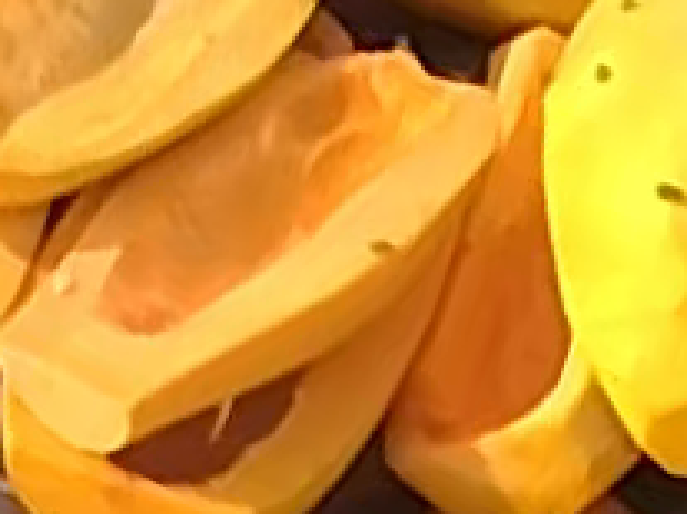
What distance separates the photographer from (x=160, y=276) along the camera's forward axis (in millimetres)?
585

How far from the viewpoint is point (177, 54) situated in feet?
2.103

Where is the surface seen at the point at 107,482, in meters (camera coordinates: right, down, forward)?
(-0.069, 0.067, 0.548)

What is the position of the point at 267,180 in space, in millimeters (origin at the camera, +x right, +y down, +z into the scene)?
(-26, -26, 626)

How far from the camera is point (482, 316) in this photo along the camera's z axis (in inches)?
26.12

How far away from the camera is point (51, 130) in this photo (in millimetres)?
609

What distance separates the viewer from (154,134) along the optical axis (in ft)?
1.972

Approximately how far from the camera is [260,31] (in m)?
0.643

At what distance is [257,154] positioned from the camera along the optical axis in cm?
62.9

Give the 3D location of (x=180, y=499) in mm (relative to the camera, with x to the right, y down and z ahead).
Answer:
(-48, 71, 550)

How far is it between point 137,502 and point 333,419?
0.072 m

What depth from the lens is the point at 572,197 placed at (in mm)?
580

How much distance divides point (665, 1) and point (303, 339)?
0.587 ft

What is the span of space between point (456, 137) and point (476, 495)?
0.379ft

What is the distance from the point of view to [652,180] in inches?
22.44
